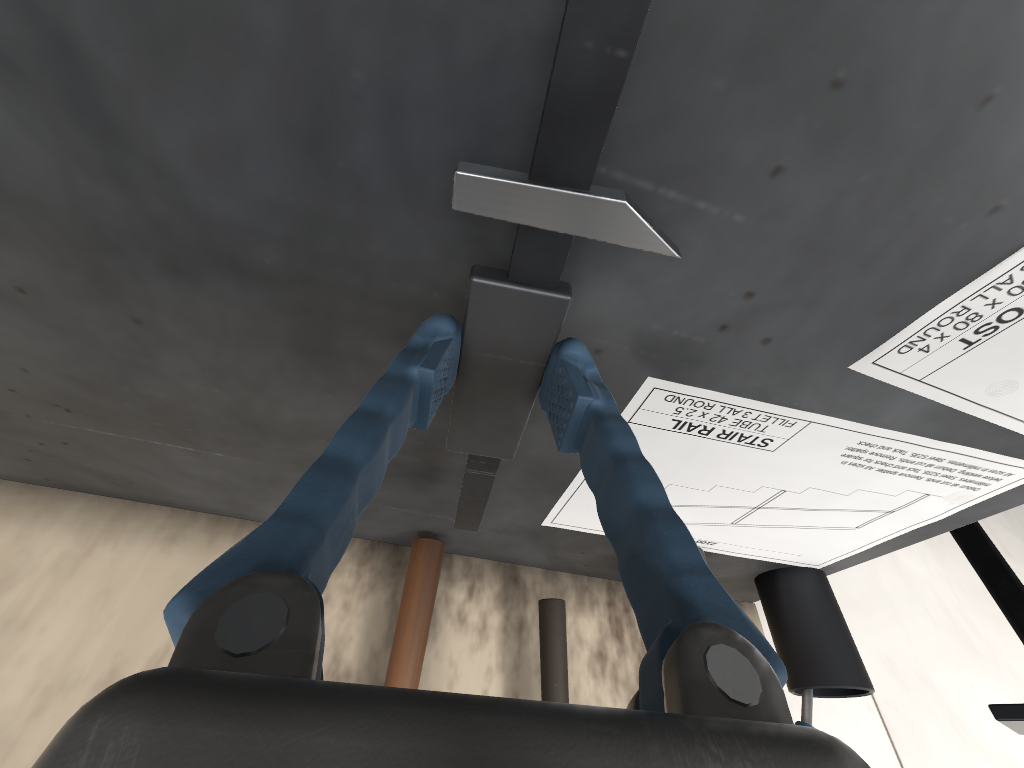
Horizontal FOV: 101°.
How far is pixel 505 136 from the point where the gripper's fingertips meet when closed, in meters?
0.084

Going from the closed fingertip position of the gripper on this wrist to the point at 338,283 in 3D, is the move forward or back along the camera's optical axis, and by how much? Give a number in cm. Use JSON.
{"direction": "forward", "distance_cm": 2.6}

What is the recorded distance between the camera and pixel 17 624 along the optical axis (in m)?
0.326

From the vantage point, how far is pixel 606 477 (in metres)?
0.124

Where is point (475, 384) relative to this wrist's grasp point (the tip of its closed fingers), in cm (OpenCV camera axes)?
(-1.2, 0.9, 0.6)

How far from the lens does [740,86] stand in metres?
0.136

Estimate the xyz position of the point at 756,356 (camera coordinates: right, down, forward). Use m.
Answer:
(0.129, -0.014, 0.222)

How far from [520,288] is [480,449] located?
0.102 m

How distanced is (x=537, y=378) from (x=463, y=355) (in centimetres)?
3.3

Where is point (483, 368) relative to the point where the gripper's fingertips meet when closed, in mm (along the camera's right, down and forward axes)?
(-8, 3, -2)

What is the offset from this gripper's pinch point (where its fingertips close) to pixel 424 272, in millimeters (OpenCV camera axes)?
(-36, -43, 18)

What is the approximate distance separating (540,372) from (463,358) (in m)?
0.032

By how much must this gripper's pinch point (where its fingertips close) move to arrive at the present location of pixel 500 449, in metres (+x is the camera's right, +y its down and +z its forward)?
(-0.002, 0.043, 0.042)

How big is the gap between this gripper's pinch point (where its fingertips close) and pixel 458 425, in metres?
0.046

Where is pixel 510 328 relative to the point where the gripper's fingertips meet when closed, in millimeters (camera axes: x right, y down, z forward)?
(4, -12, -18)

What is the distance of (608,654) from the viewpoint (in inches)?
17.22

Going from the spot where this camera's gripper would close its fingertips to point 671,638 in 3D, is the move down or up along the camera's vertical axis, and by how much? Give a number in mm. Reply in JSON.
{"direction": "down", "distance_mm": 58}

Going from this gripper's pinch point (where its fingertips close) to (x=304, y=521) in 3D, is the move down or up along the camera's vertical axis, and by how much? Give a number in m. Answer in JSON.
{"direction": "down", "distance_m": 0.035}

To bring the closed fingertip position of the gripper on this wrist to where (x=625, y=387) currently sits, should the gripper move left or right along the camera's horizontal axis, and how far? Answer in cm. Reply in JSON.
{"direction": "right", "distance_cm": 7.0}

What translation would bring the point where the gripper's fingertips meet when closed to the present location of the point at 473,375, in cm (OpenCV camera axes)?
(-1.2, 0.5, 0.2)
